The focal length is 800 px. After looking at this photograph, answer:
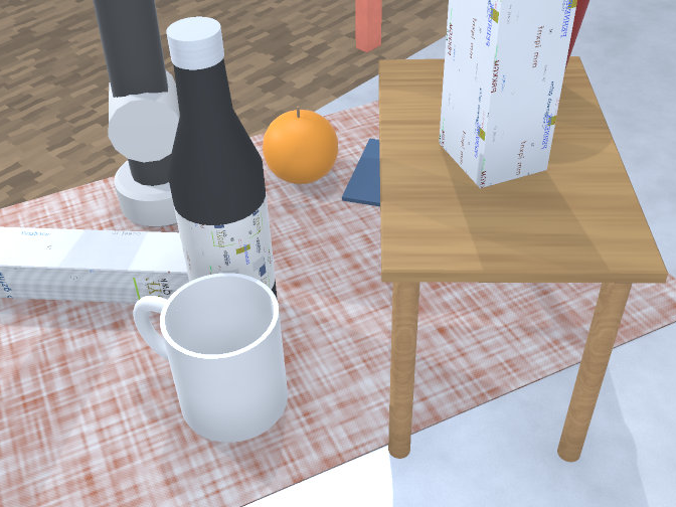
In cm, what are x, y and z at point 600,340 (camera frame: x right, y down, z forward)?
(13.7, 4.5, 42.1)

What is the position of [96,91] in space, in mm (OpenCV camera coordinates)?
(-813, -546, 2648)

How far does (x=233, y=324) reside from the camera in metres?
0.54

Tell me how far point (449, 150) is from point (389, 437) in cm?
17.9

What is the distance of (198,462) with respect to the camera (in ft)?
1.63

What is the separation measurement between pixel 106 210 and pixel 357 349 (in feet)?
0.90

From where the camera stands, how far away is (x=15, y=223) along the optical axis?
0.68 metres

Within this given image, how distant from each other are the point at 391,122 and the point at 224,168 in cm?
10.2

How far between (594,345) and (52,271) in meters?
0.39

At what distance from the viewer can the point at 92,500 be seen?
47.8 centimetres

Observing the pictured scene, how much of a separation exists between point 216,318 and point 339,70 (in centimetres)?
226.9

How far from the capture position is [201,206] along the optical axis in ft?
1.58

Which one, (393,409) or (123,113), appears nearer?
(393,409)

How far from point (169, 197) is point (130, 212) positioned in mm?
41

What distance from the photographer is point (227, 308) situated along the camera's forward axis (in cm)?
52.6

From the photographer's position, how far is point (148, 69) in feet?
1.95

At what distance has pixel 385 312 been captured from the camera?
0.59 m

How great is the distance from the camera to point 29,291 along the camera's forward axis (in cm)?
60.5

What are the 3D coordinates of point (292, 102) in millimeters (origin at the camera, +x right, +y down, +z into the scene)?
(-147, -487, 2555)
